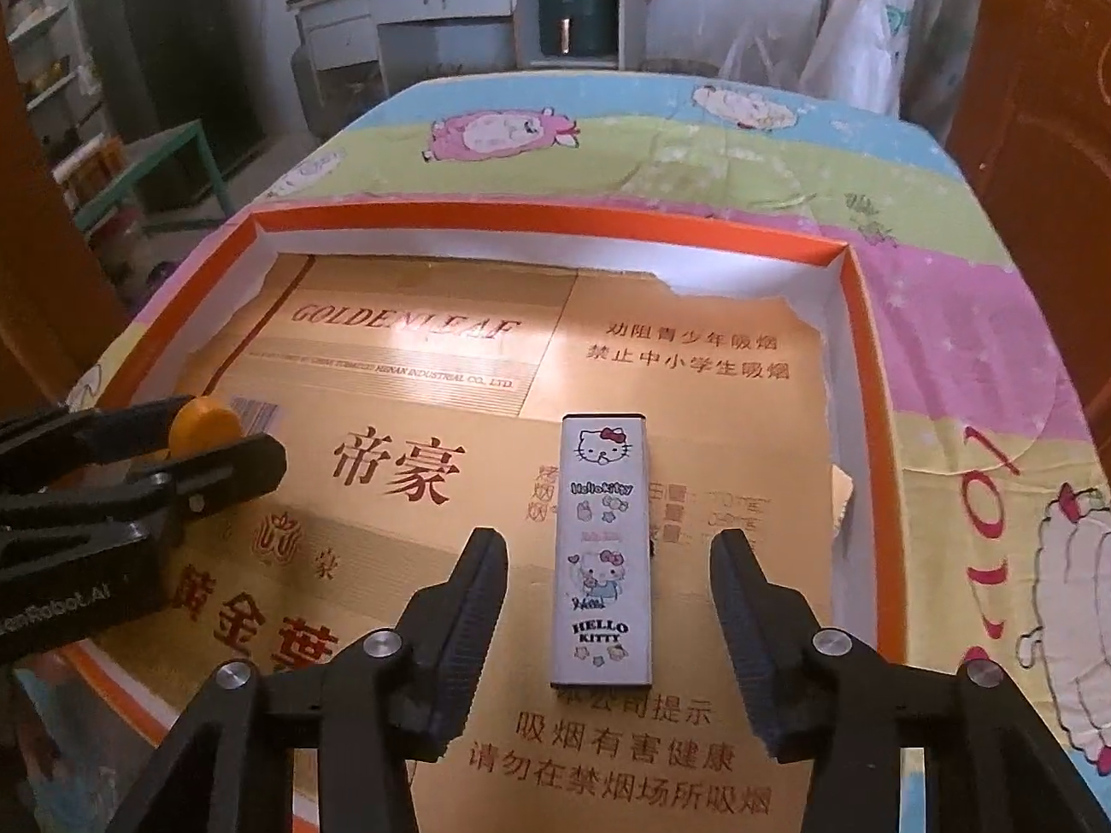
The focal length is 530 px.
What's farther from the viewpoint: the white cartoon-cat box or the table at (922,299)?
the table
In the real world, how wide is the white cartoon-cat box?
2.5 cm
